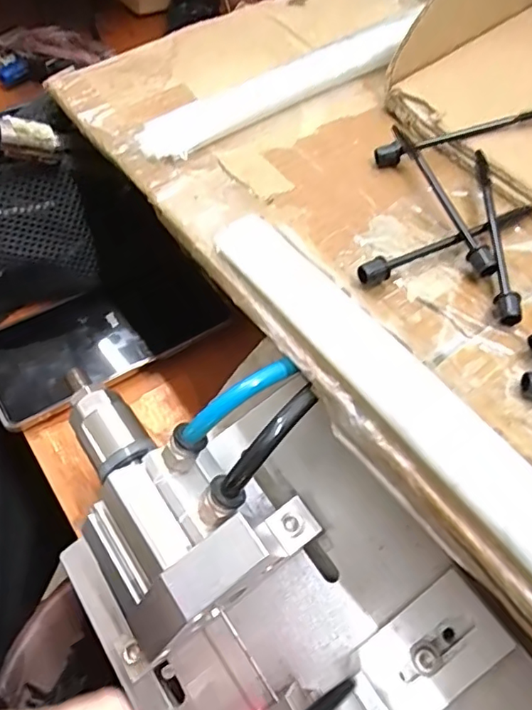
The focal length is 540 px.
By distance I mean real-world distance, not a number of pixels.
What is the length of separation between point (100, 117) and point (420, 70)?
0.616 ft

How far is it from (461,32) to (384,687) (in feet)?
1.145

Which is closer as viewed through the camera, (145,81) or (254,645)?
(254,645)

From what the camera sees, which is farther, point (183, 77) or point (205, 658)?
point (183, 77)

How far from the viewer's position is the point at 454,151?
0.285m

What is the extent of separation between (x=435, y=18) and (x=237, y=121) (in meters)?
0.127

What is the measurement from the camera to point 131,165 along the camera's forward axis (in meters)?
0.288

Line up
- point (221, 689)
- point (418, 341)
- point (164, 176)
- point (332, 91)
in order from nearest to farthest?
point (418, 341)
point (221, 689)
point (164, 176)
point (332, 91)

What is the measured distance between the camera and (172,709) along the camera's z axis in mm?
244

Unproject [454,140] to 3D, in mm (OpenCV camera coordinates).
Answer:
(100, -113, 283)

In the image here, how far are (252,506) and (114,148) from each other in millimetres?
209

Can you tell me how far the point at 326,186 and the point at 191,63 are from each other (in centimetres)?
13.9

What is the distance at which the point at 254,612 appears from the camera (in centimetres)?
25.4

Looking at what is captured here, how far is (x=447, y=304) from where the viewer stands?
23.5cm

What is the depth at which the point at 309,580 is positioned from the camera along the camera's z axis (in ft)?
0.834

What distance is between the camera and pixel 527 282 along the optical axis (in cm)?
24.2

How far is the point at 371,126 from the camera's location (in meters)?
0.304

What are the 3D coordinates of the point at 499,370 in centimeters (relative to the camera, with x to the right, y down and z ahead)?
(9.4, 0.6, 21.6)

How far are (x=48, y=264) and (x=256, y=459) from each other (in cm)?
22.8

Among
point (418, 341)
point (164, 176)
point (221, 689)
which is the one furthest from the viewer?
point (164, 176)

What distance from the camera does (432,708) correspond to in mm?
223

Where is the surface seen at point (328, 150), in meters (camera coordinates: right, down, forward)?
(0.034, -0.111, 0.292)

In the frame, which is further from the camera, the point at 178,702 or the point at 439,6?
the point at 439,6
